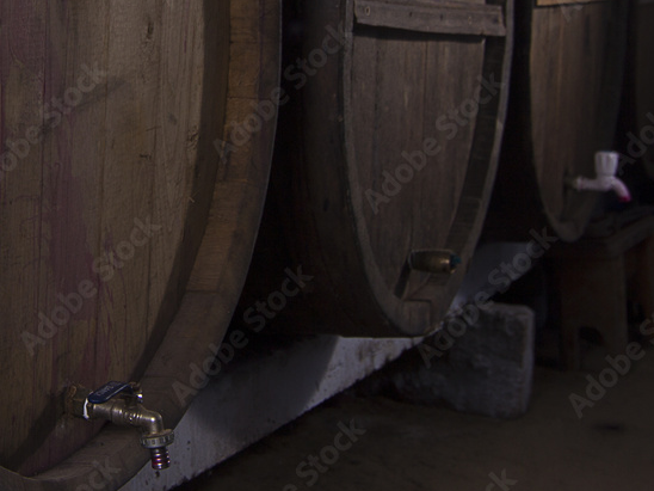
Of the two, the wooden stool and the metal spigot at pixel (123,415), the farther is the wooden stool.
